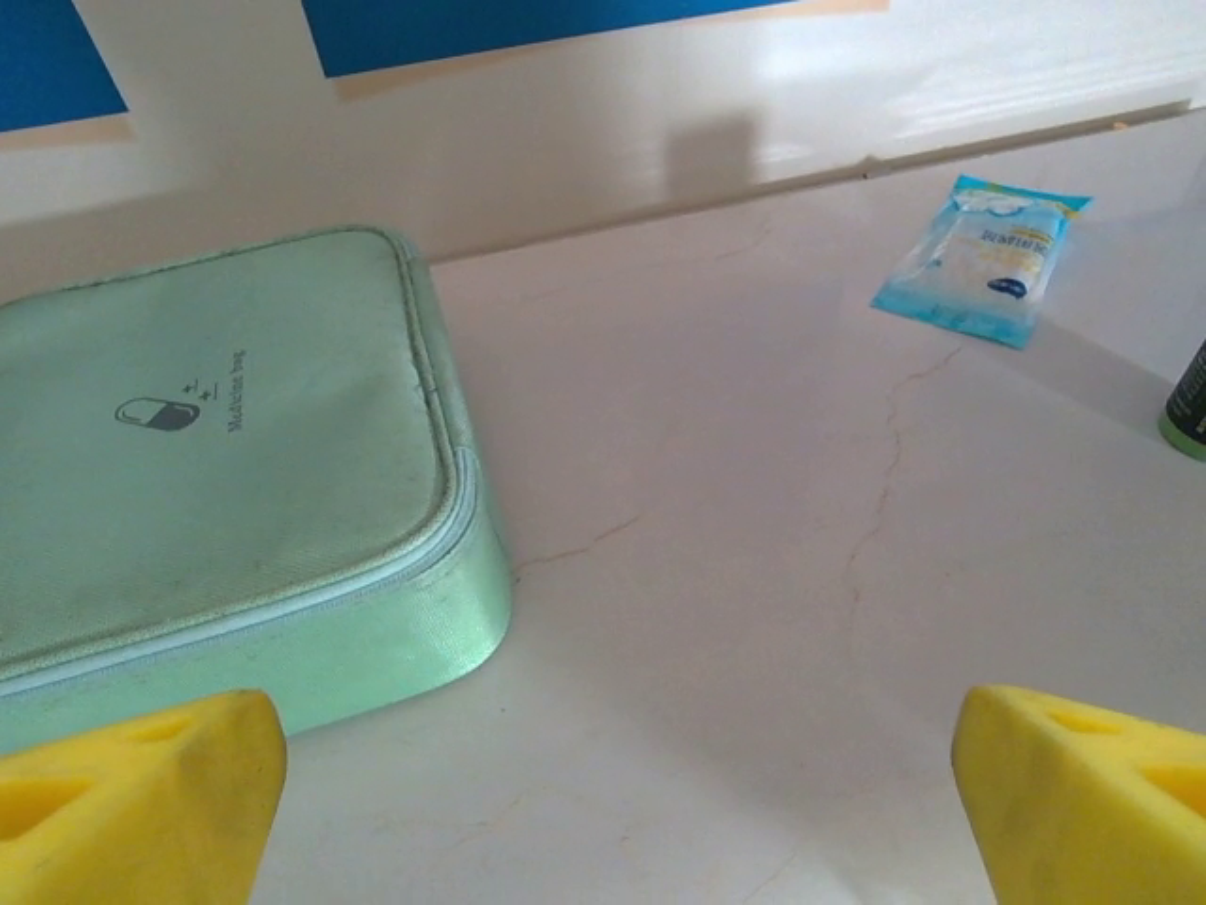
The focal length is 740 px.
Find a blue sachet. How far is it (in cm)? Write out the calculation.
Pixel: (984, 255)
Endpoints: (928, 229), (1049, 283)
Span in pixels = sqrt((1049 - 928)**2 + (283 - 229)**2) = 133 px
Physical span ~ 8.8 cm
Depth = focal length * physical span / span in pixels = 740 * 8.8 / 133 = 49.0 cm
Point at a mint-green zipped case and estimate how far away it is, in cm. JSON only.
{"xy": [208, 491], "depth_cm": 27.9}
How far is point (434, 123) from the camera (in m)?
0.523
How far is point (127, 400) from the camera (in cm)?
32.4
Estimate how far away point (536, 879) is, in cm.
25.7
